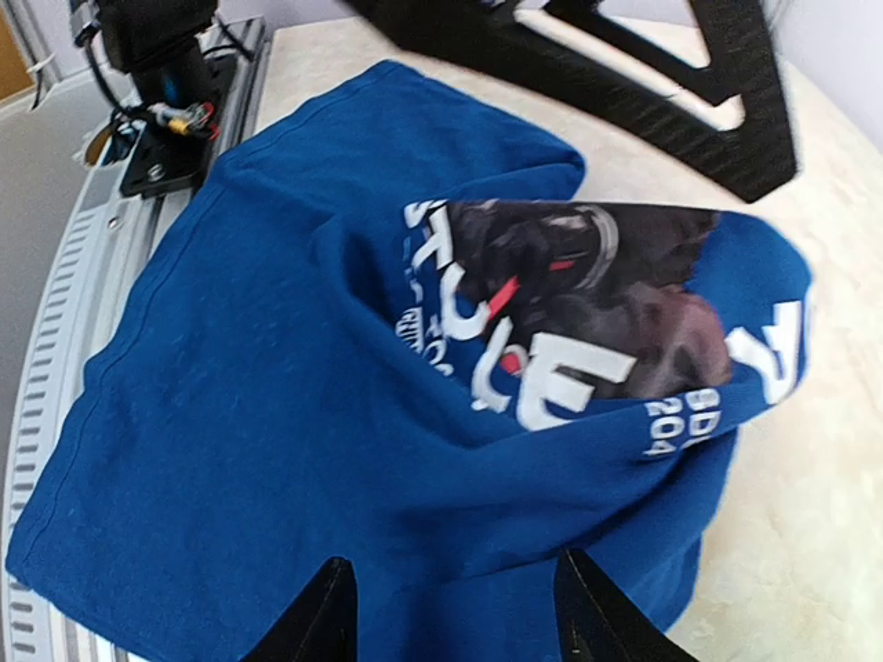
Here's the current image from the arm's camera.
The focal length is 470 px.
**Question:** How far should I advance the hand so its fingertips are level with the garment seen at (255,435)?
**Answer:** 9.6 centimetres

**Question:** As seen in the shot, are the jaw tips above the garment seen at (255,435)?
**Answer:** no

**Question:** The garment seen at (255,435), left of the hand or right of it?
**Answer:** left

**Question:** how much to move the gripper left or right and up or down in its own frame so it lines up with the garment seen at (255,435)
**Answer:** 8.5 centimetres left, 3.6 centimetres down

